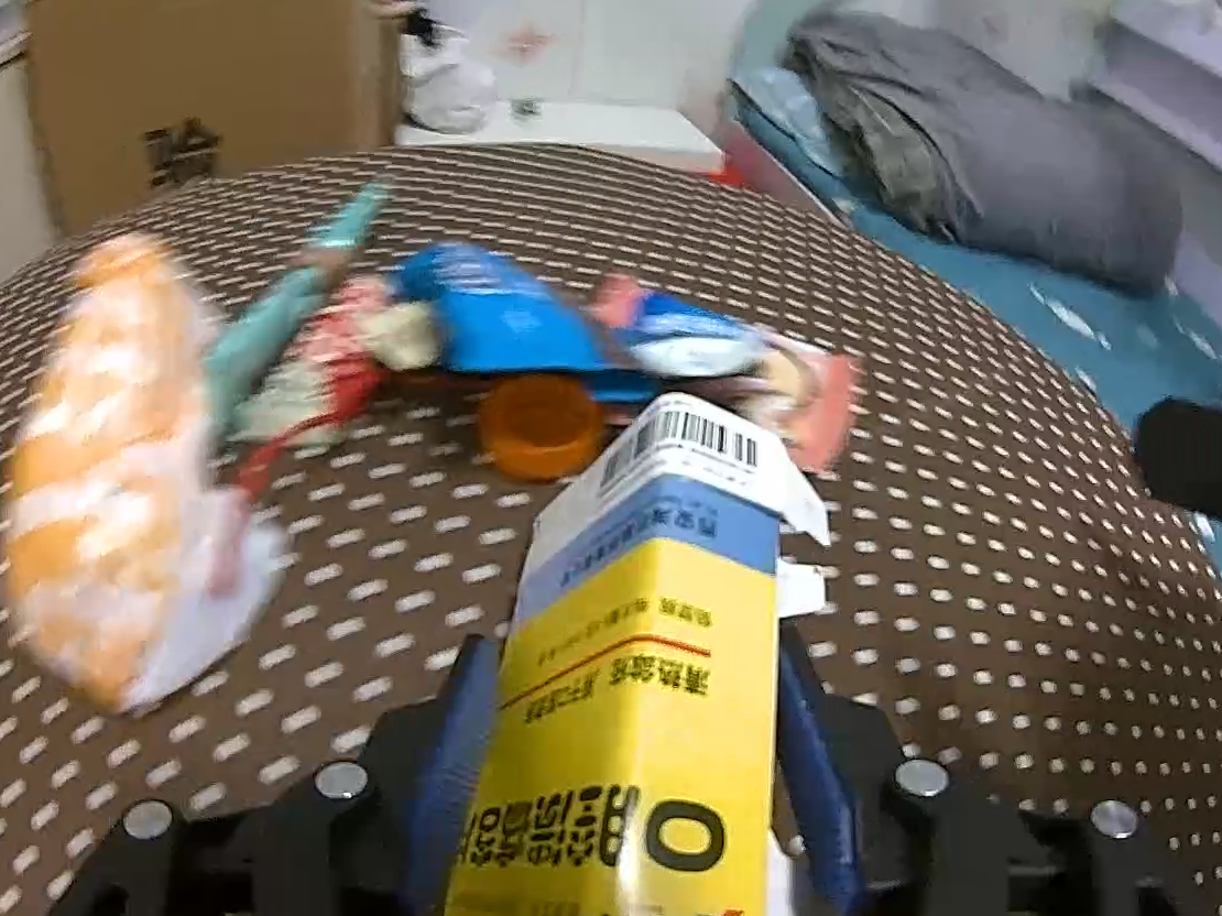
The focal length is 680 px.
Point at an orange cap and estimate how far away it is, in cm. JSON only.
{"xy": [539, 426], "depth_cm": 17.4}
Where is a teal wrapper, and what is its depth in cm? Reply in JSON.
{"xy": [292, 294], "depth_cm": 18.2}
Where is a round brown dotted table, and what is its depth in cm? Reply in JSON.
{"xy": [1005, 536], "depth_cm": 19.1}
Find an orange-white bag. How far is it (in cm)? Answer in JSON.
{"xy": [105, 470], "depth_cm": 11.7}
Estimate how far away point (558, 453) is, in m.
0.171
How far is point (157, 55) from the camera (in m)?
0.530
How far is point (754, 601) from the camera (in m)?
0.101
